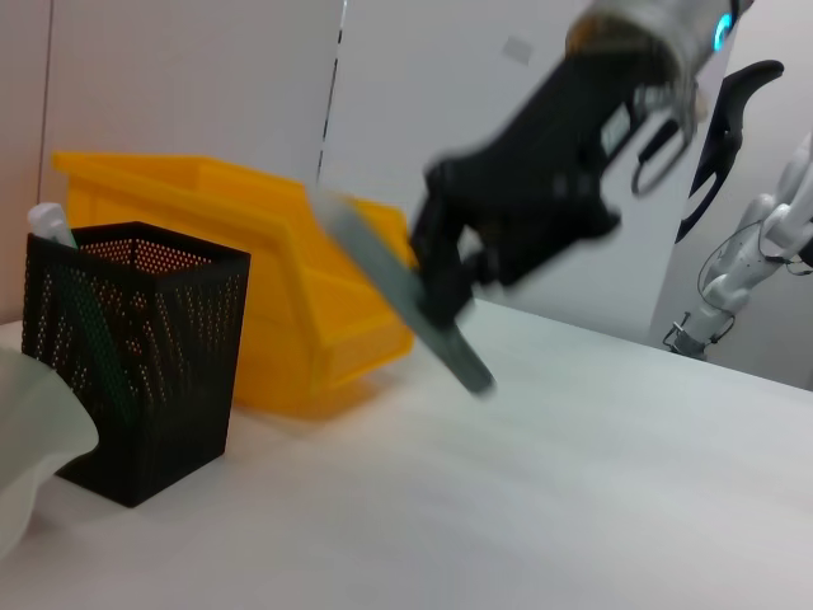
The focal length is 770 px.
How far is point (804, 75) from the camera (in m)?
2.24
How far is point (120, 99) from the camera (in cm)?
57.6
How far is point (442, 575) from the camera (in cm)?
34.5
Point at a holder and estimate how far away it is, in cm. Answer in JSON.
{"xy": [140, 356], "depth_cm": 33.1}
